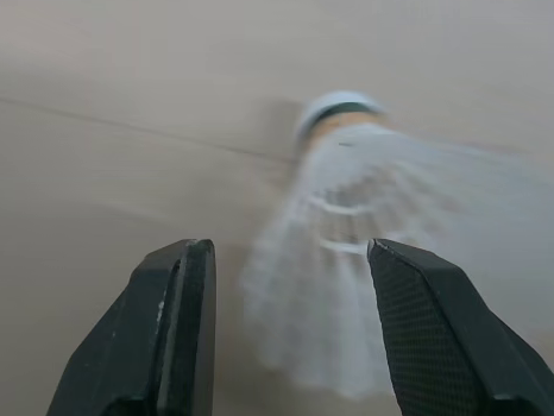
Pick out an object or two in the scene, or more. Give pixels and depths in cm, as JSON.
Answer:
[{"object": "shuttlecock", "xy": [363, 182], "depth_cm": 14.8}]

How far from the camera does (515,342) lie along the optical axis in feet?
0.216

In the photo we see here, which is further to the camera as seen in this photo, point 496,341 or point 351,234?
point 351,234

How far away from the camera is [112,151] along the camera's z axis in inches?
4.98

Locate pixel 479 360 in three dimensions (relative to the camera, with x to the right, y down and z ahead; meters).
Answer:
(0.027, 0.020, 0.063)

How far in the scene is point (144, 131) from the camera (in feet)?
0.438

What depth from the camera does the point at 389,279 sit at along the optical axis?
0.091m

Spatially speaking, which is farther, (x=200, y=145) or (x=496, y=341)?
(x=200, y=145)

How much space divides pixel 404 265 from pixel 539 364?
0.025 meters

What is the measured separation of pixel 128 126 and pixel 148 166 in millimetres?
16

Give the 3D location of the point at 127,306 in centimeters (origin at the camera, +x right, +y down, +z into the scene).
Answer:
(-2.2, 1.4, 6.6)

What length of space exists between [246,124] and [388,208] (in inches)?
2.11

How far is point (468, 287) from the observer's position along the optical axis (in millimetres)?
74

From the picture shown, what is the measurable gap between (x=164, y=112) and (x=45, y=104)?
0.034 metres

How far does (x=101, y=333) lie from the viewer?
62 mm

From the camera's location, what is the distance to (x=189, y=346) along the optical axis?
0.065m

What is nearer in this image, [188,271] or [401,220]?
[188,271]

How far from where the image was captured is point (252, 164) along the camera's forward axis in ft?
0.446
